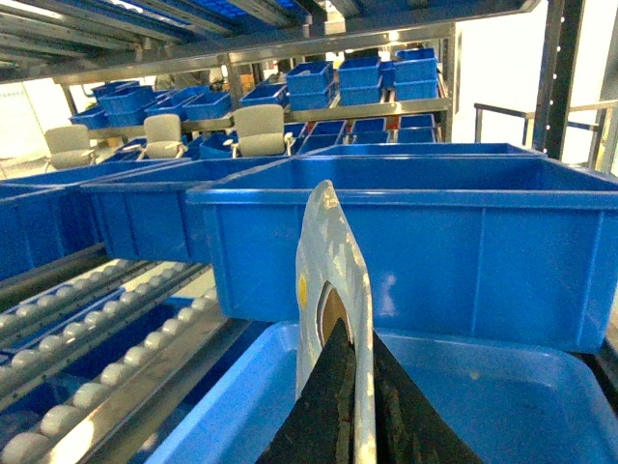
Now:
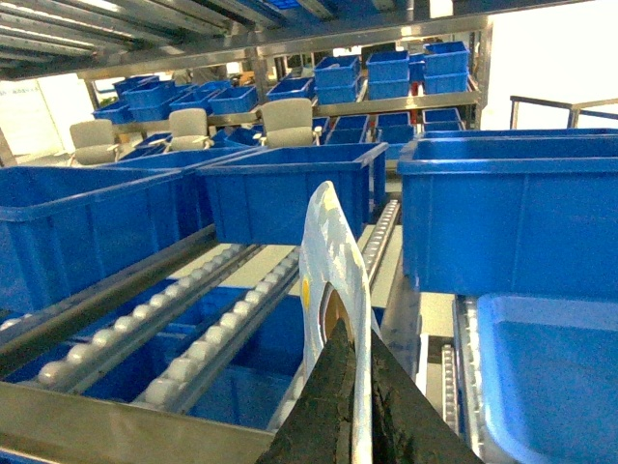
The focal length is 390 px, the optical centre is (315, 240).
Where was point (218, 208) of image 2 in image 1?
[105, 225]
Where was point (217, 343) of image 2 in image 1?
[17, 368]
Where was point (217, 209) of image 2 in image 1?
[104, 225]
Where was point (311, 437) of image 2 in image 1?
on the gripper
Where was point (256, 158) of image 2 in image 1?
[163, 172]
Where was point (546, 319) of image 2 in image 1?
hidden
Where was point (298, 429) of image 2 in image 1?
on the gripper
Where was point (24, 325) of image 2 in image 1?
out of view
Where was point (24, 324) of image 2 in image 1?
out of view
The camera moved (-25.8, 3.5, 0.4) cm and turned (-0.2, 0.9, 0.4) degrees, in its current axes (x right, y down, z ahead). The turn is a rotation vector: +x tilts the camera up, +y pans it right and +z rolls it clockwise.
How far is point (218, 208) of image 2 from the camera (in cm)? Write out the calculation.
Match in image 1: (105, 225)
Lens distortion: small
Corrected for the turn = (105, 225) rotated by (0.2, -0.9, -0.4) degrees = (97, 225)
Disparity in x = 97 - 218 = -121 px
Pixels from centre = 97 - 315 = -218 px
Depth = (focal length * move right - pixels from centre * move ahead) / disparity = (390 * (-25.8) - (-218) * 0.4) / (-121) = (-10062 - (-87.2)) / (-121) = -9974.8 / (-121) = 82.4 cm
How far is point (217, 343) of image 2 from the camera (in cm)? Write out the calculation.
Match in image 1: (17, 368)
Lens distortion: small
Corrected for the turn = (17, 368) rotated by (0.2, -0.9, -0.4) degrees = (8, 370)
Disparity in x = 8 - 217 = -209 px
Pixels from centre = 8 - 315 = -307 px
Depth = (focal length * move right - pixels from centre * move ahead) / disparity = (390 * (-25.8) - (-307) * 0.4) / (-209) = (-10062 - (-122.8)) / (-209) = -9939.2 / (-209) = 47.6 cm
